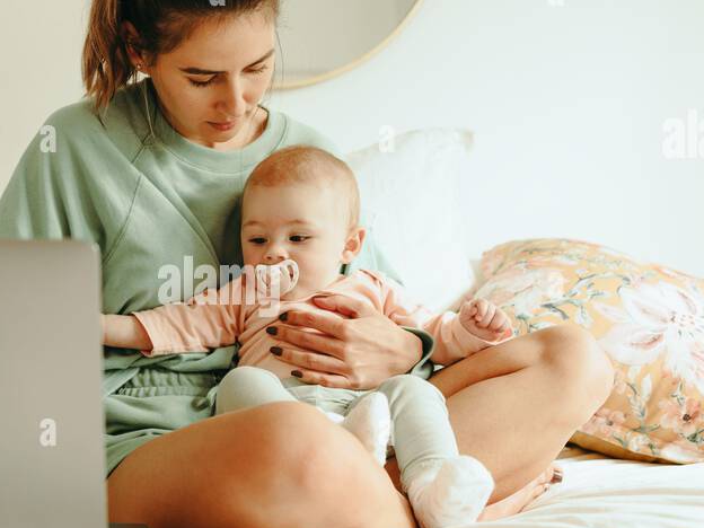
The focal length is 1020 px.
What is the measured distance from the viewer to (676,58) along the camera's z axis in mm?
2474

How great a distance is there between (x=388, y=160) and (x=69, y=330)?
1307 mm

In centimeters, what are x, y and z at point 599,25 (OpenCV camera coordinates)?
(55, -53, 242)

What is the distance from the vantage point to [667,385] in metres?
1.55

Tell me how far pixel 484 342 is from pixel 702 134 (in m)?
1.43

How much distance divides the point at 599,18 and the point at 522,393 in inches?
58.1

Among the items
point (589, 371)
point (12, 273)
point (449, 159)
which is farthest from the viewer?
point (449, 159)

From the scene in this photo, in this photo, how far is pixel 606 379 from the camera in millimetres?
1243

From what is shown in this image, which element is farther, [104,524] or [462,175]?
[462,175]

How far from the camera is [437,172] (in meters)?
2.01

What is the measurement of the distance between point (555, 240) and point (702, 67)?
0.87m

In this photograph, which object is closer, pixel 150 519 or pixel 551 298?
pixel 150 519

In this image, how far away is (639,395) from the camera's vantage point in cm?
155

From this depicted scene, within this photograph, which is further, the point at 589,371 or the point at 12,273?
the point at 589,371

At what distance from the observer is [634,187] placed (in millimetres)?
2427

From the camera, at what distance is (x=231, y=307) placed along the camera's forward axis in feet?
4.15

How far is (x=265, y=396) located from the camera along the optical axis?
3.54ft

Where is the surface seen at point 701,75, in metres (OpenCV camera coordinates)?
(0.79, -0.42, 2.49)

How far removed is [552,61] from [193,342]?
1.42 metres

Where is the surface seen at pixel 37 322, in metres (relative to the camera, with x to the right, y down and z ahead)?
(-0.22, 0.04, 0.69)

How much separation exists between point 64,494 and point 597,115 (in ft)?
6.33

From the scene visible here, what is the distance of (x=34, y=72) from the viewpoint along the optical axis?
203 cm

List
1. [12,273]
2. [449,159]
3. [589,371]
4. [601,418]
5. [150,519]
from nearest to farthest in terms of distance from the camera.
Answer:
[12,273] → [150,519] → [589,371] → [601,418] → [449,159]
